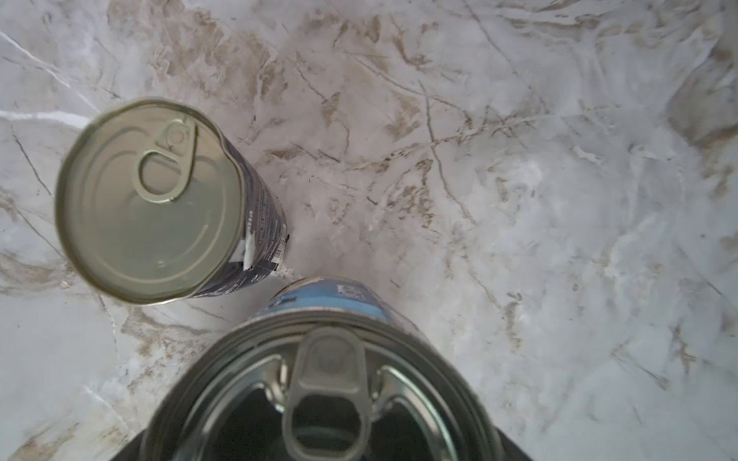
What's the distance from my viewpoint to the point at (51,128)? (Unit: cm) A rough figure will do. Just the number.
22
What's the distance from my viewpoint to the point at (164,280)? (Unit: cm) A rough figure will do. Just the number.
12
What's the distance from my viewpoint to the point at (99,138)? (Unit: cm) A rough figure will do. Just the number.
12
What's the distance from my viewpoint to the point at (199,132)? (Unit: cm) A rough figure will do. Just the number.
13
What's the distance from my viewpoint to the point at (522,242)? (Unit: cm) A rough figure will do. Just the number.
24
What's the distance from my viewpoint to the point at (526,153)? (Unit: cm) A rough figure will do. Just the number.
25
